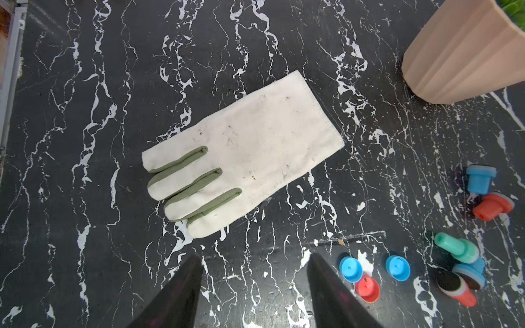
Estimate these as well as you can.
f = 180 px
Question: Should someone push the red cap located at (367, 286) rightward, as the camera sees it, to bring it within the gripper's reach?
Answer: no

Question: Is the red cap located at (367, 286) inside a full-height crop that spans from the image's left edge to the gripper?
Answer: no

